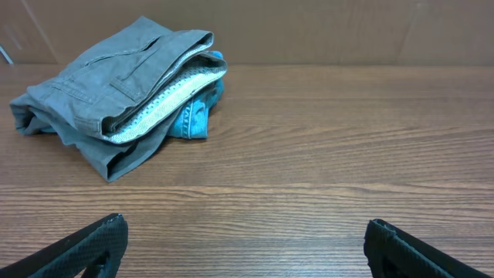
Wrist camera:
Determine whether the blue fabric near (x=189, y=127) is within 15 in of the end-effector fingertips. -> yes
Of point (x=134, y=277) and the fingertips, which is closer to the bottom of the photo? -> point (x=134, y=277)
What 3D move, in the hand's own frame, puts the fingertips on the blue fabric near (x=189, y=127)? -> left 3.3 in, down 2.8 in, forward 10.4 in
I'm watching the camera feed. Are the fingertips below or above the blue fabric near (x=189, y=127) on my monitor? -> below
